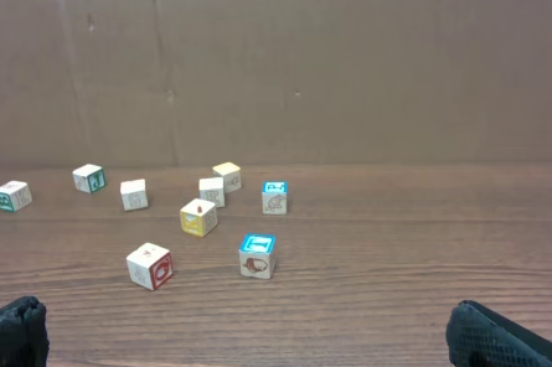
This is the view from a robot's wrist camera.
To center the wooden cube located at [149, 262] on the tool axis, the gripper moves 10.2 cm to the left and 16.1 cm down.
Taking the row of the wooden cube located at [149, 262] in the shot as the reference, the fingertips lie below it.
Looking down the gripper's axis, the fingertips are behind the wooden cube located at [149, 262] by 23.6 cm.
